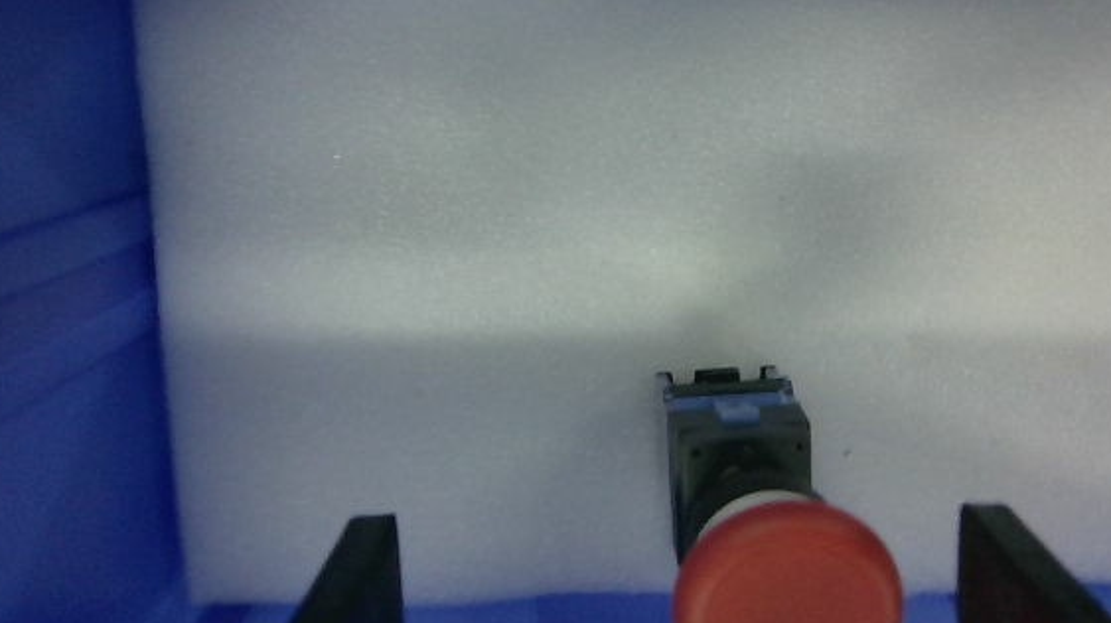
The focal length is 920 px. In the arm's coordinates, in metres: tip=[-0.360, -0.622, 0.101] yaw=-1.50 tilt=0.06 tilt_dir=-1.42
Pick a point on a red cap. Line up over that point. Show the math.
Red cap: pixel (788, 586)
Spot straight below the gripper: (654, 466)
Error right in the image ≈ 0.018 m
Error up in the image ≈ -0.006 m
Image right, in the arm's axes = (cos(yaw), sin(yaw)) = (cos(-1.50), sin(-1.50)) = (0.071, -0.997)
Image up, in the arm's axes = (-sin(yaw), cos(yaw)) = (0.997, 0.071)
Move = error right × image right + error up × image up = 0.018 × (0.071, -0.997) + (-0.006) × (0.997, 0.071) = (-0.005, -0.018) m
New position = tip + move = (-0.360, -0.622) + (-0.005, -0.018) = (-0.365, -0.640) m
Distance to move = √((-0.005)² + (-0.018)²) = 0.019 m
Lined up to begin with (within 0.02 m)? 0.019 < 0.02, so yes
